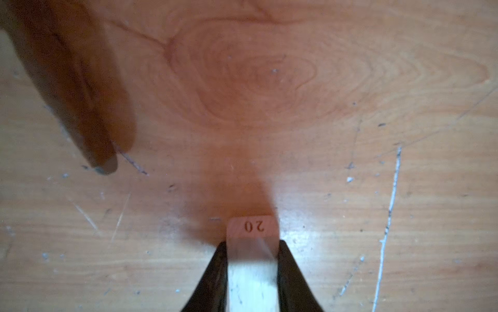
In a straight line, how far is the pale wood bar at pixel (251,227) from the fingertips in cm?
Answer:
1.8 centimeters
